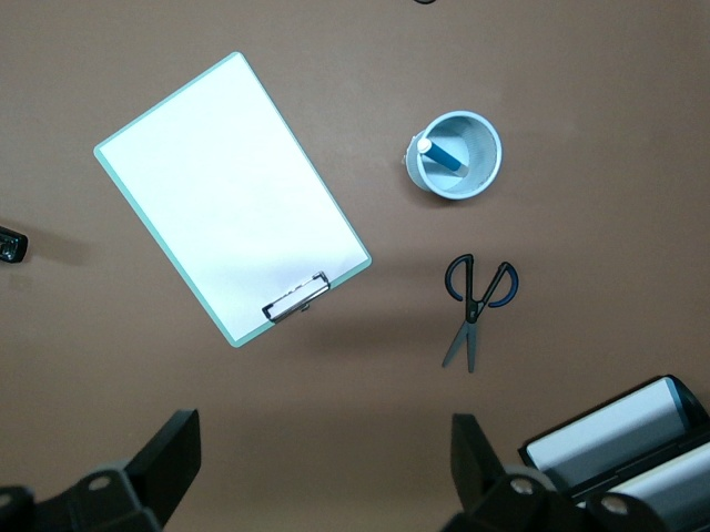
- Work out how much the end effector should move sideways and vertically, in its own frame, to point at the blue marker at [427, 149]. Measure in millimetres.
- You'd move 84mm right and 147mm up.
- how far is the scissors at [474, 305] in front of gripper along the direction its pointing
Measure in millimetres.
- The scissors at [474, 305] is 405mm ahead.
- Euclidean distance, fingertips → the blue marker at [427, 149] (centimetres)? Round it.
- About 33cm from the blue marker at [427, 149].
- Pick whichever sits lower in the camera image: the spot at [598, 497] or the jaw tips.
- The spot at [598, 497] is lower in the camera image.
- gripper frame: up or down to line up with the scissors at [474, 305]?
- The gripper should go down.
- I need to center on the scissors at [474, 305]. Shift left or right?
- I'd say right.
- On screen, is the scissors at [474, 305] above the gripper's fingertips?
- Yes.
